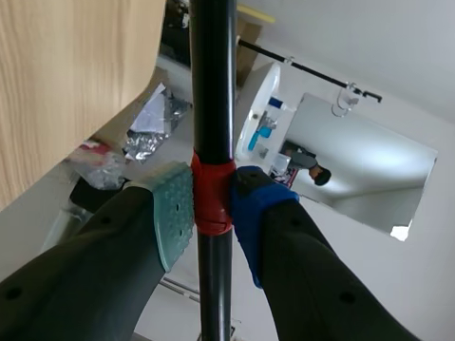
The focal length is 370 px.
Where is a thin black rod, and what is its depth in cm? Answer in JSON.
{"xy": [215, 247], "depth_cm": 12.7}
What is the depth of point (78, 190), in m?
2.07
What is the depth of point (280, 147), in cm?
237.2
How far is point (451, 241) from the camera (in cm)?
226.8
